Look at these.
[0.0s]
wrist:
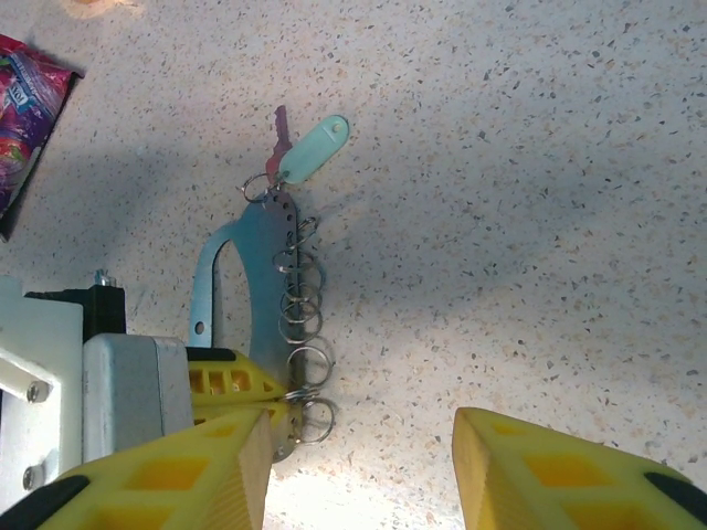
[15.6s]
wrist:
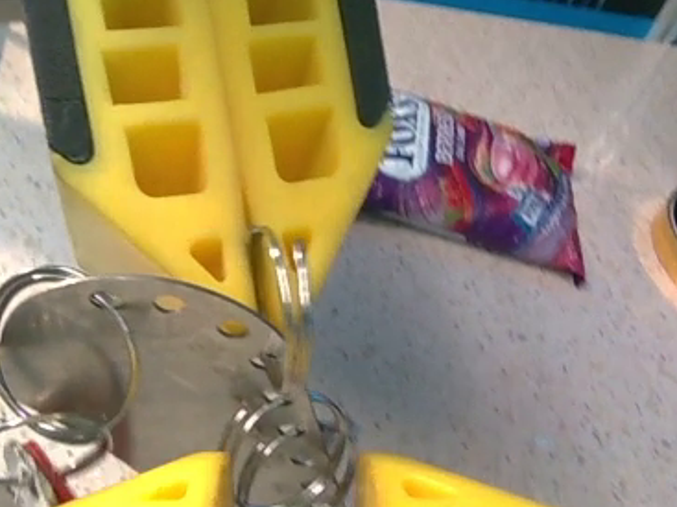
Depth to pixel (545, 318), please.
41.8 cm
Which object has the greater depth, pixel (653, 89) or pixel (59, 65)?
pixel (653, 89)
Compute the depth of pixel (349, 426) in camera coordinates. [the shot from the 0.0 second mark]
21.2 cm
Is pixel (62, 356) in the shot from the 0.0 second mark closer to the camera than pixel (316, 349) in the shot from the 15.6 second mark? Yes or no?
yes
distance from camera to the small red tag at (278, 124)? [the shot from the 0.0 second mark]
26.8 cm
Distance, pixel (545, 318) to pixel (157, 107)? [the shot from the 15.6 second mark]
35.3 cm
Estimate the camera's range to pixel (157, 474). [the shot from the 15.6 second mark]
8.3 cm
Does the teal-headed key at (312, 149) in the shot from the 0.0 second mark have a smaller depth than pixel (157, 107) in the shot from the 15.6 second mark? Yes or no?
no
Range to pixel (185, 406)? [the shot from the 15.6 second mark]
10.5 cm
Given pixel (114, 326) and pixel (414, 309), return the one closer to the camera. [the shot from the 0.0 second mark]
pixel (114, 326)
